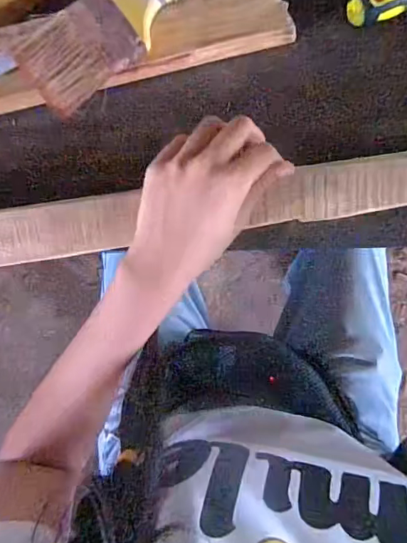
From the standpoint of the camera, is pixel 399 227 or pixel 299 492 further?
pixel 399 227

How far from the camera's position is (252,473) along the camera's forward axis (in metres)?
0.251

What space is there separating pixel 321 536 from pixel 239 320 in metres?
0.864

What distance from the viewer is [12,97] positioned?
37.0 cm

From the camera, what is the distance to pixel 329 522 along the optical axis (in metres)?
0.234

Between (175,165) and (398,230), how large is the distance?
0.397 metres

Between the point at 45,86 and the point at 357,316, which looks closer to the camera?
the point at 45,86

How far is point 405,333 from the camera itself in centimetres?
106.9

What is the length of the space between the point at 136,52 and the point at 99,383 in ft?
0.833

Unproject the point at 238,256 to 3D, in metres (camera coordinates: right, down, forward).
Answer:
(0.084, -0.038, 1.076)

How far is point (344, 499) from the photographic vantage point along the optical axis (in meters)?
0.246

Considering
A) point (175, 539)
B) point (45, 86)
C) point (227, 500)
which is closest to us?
point (175, 539)

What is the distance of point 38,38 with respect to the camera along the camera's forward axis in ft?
1.094

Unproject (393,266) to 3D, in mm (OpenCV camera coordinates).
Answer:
(461, -14, 1081)

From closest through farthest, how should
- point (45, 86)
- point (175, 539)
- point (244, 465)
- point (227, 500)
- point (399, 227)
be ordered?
point (175, 539), point (227, 500), point (244, 465), point (45, 86), point (399, 227)

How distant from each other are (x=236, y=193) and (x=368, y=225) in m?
0.370

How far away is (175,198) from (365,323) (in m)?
0.379

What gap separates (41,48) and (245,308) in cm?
82.8

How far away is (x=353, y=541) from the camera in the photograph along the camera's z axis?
22.7cm

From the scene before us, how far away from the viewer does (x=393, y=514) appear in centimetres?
24.2

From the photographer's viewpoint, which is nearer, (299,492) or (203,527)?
(203,527)

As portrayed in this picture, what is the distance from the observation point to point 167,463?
25.2 centimetres

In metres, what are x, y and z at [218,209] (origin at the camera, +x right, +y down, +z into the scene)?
(0.010, -0.040, 0.289)
